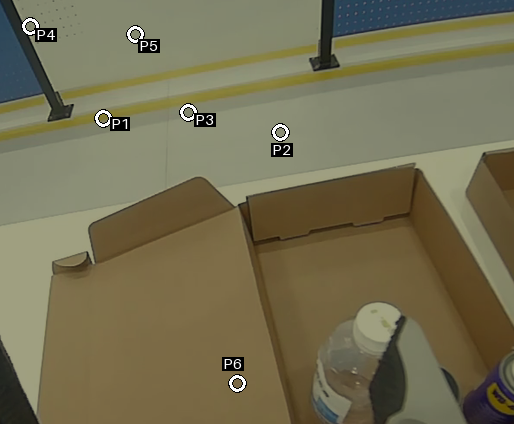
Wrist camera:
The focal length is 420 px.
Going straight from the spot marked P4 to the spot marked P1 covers 0.5 m.
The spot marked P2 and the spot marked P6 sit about 1.8 m from each other.
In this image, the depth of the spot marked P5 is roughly 2.3 m.
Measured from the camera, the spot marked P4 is 2.1 m away.
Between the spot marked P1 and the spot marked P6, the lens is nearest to the spot marked P6.
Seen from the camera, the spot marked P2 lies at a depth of 2.1 m.
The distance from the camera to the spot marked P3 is 2.3 m.
